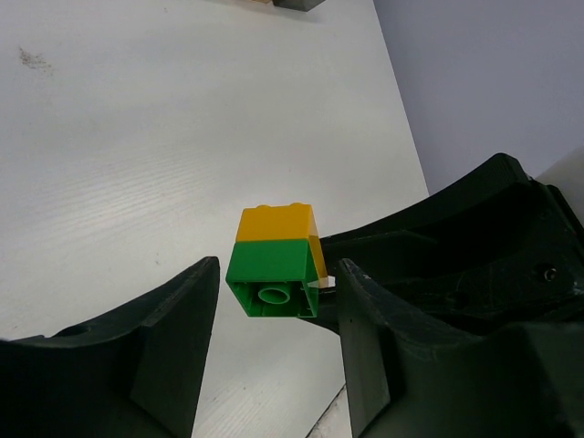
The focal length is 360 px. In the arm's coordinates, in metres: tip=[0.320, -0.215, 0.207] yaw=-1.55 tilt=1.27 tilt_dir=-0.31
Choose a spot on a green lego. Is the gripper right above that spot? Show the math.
Green lego: pixel (274, 274)
Spot straight below the gripper: (275, 265)
Gap right in the image ≈ -0.010 m
Gap up in the image ≈ -0.006 m
Image right, in the arm's axes = (cos(yaw), sin(yaw)) = (cos(-1.55), sin(-1.55)) = (0.021, -1.000)
Image up, in the arm's axes = (-sin(yaw), cos(yaw)) = (1.000, 0.021)
Move = gap right * image right + gap up * image up = -0.010 * (0.021, -1.000) + (-0.006) * (1.000, 0.021) = (-0.006, 0.010) m
New position = tip + move = (0.320, -0.215) + (-0.006, 0.010) = (0.314, -0.205) m
Length of the move = sqrt((-0.006)^2 + 0.010^2) = 0.012 m
Lined up (within 0.02 m)? 0.012 < 0.02, so yes
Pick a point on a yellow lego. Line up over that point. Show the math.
Yellow lego: pixel (276, 222)
Spot straight below the gripper: (275, 265)
Gap right in the image ≈ -0.003 m
Gap up in the image ≈ 0.018 m
Image right, in the arm's axes = (cos(yaw), sin(yaw)) = (cos(-1.55), sin(-1.55)) = (0.021, -1.000)
Image up, in the arm's axes = (-sin(yaw), cos(yaw)) = (1.000, 0.021)
Move = gap right * image right + gap up * image up = -0.003 * (0.021, -1.000) + 0.018 * (1.000, 0.021) = (0.018, 0.003) m
New position = tip + move = (0.320, -0.215) + (0.018, 0.003) = (0.338, -0.212) m
Length of the move = sqrt(0.018^2 + 0.003^2) = 0.018 m
Lined up to begin with (within 0.02 m)? 0.018 < 0.02, so yes
